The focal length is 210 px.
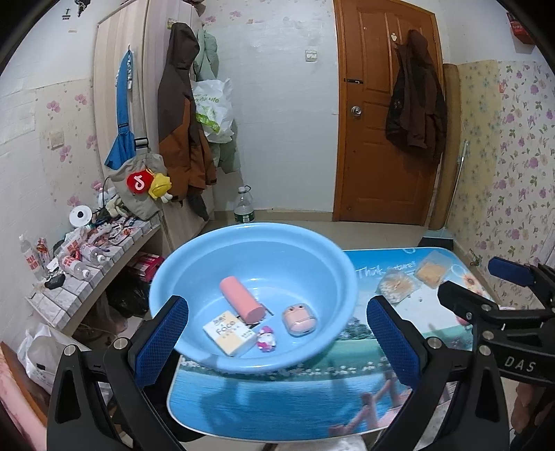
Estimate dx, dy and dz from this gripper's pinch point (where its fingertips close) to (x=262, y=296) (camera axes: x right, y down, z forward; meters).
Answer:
(-0.024, 0.066, 0.211)

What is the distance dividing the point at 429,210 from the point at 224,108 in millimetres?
1815

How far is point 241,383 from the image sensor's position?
0.21 metres

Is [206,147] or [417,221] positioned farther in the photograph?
[417,221]

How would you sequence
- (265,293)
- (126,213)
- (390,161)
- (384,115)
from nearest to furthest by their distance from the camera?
(265,293)
(126,213)
(384,115)
(390,161)

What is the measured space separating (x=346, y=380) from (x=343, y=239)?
4.542ft

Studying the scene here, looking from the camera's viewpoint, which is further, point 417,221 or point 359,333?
point 417,221

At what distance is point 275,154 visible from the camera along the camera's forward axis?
1.52 meters

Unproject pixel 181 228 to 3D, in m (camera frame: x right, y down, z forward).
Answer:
(-0.582, -0.041, 1.220)

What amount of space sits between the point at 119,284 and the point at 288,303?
3.026 ft

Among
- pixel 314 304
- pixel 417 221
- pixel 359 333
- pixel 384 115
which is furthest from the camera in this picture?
pixel 417 221

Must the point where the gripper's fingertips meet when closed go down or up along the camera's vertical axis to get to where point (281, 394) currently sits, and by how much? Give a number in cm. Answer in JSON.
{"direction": "down", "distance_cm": 15.2}

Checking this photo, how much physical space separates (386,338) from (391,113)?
1.62 metres

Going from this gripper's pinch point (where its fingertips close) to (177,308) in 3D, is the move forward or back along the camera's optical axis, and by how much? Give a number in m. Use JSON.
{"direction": "back", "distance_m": 0.036}

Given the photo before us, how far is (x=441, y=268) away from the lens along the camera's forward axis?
338 mm

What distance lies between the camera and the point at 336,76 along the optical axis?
1.15 meters

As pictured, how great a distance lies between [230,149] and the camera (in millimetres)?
1271

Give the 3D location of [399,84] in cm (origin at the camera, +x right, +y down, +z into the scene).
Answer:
(85.2, -104.9, 102.5)

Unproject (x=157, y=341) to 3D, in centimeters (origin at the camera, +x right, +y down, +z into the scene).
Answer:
(-5.1, 4.5, 7.2)

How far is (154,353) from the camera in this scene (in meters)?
0.07

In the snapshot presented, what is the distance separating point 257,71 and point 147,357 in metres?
1.65

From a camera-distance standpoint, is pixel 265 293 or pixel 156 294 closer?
pixel 156 294

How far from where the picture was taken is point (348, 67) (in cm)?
109.4

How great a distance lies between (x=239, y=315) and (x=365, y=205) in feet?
5.22

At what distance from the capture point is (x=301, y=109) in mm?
1323

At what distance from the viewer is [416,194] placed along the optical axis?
4.956 ft

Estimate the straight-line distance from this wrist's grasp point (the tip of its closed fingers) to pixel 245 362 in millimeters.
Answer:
77
